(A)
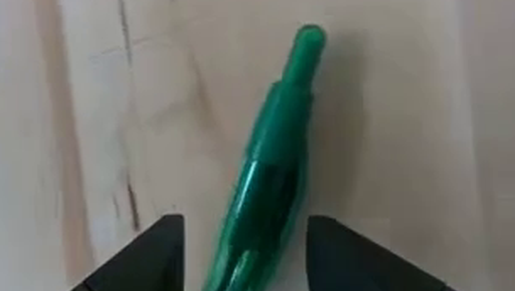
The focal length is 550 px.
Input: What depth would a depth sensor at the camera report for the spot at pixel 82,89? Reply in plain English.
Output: About 128 millimetres from the camera.
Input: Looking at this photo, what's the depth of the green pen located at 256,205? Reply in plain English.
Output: Somewhere near 113 millimetres.
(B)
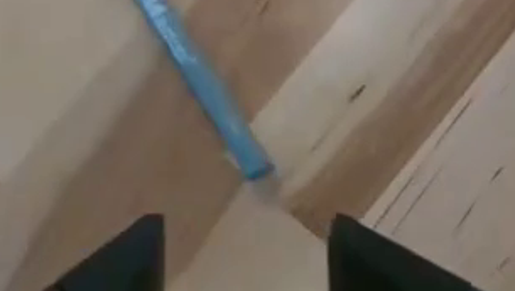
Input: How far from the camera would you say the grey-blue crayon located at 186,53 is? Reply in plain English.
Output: Around 160 millimetres.
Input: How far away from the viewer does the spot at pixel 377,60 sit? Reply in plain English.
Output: The camera is 172 millimetres from the spot at pixel 377,60.
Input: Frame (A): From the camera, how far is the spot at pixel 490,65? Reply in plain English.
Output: Close to 112 millimetres.
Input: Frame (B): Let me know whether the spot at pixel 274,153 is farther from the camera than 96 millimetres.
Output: Yes
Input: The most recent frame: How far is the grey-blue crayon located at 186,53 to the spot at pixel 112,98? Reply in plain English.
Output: They're about 26 millimetres apart.
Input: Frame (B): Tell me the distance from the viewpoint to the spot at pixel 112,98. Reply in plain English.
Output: It's about 161 millimetres away.
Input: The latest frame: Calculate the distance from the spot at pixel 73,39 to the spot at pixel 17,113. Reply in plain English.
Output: It comes to 28 millimetres.
